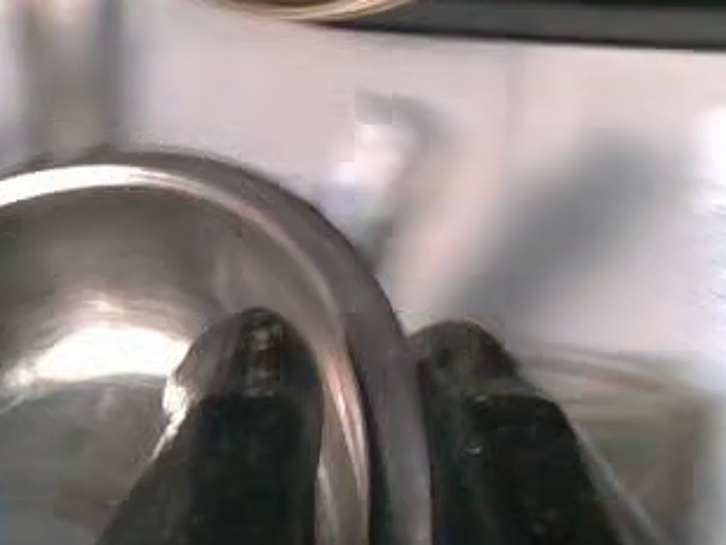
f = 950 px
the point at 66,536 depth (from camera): 14 cm
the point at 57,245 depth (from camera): 16 cm
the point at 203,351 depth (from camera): 9 cm
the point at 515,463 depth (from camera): 7 cm
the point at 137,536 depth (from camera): 7 cm
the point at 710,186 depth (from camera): 38 cm
